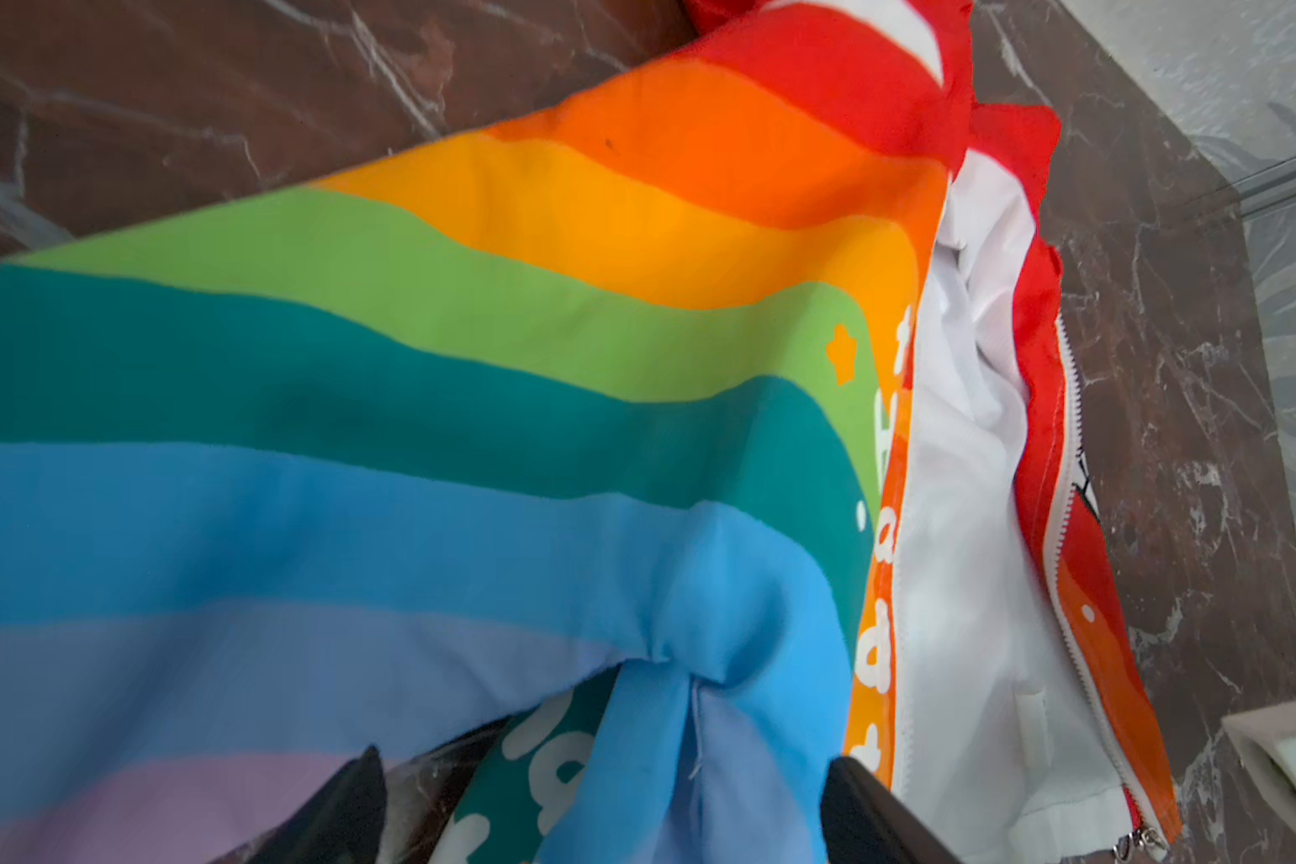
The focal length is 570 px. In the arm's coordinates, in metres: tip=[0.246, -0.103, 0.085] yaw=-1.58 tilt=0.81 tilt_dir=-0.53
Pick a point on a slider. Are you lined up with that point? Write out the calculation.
Slider: at (1139, 842)
Going straight down, the gripper lands at: (494, 731)
Error right in the picture ≈ 0.375 m
Error up in the picture ≈ -0.093 m
Picture right, in the arm's axes = (cos(yaw), sin(yaw)) = (cos(-1.58), sin(-1.58)) = (-0.009, -1.000)
Picture up, in the arm's axes = (-sin(yaw), cos(yaw)) = (1.000, -0.009)
Move = error right × picture right + error up × picture up = 0.375 × (-0.009, -1.000) + (-0.093) × (1.000, -0.009) = (-0.096, -0.374) m
Goal = tip + move = (0.246, -0.103) + (-0.096, -0.374) = (0.150, -0.477) m
Distance to move = √((-0.096)² + (-0.374)²) = 0.386 m
Lined up (within 0.02 m)? 0.386 ≥ 0.02, so no
